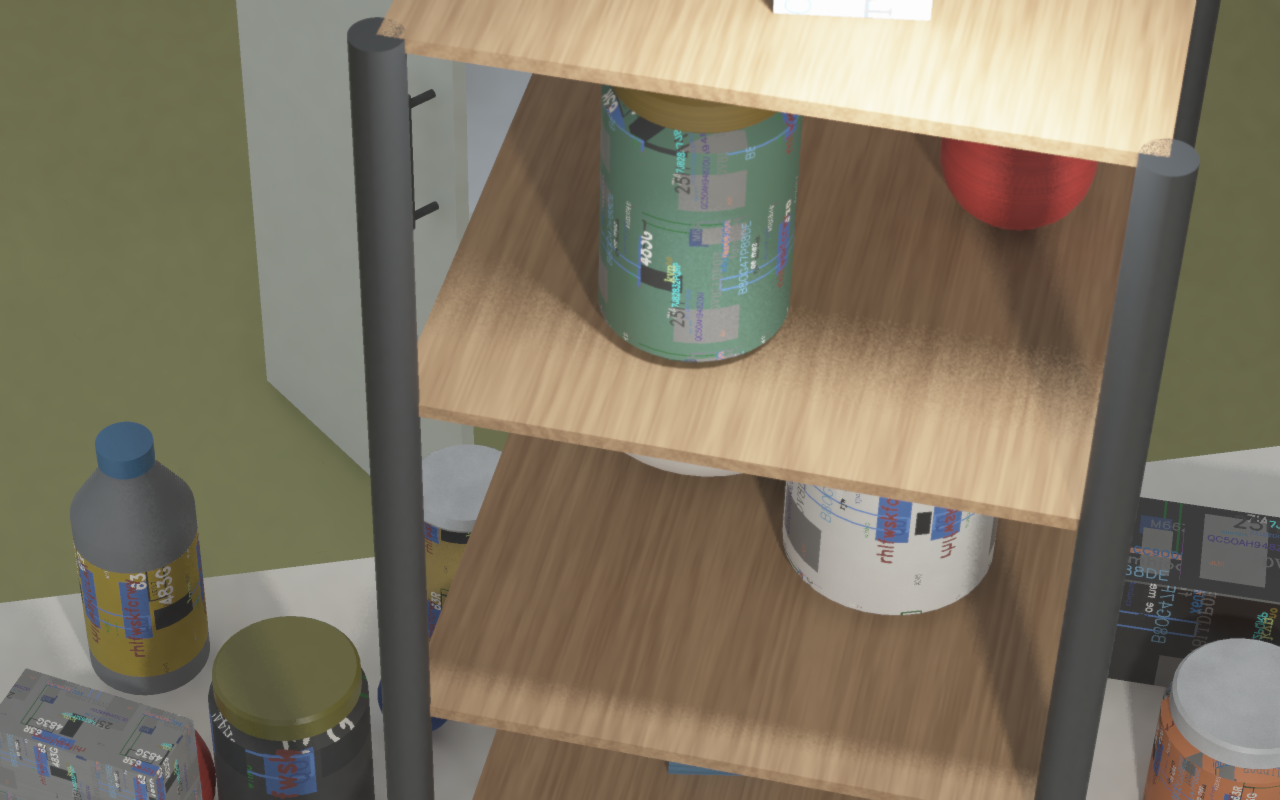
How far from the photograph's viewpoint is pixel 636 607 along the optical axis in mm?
1312

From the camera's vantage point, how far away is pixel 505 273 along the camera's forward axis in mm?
1212

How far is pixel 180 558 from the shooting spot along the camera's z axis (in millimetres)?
1665

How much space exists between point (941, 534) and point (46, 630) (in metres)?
0.66

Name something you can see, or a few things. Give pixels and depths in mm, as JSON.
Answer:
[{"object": "bottle", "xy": [139, 567], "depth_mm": 1652}]

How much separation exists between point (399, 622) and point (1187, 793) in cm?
54.6

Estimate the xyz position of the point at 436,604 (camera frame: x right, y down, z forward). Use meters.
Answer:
(-0.109, 0.110, 1.694)

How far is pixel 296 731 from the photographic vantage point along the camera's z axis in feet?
5.05

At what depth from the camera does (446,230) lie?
110.12 inches

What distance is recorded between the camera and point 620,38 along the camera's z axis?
1047 mm

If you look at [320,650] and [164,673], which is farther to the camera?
[164,673]

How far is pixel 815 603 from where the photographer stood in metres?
1.32

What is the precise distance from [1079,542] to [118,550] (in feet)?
2.22

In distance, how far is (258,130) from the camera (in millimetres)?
3013

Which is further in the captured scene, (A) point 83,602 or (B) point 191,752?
(A) point 83,602

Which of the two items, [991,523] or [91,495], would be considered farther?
[91,495]

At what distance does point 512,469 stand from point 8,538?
1.81 metres

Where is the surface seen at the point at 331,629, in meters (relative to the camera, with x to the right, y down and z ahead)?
(-0.155, 0.115, 1.582)
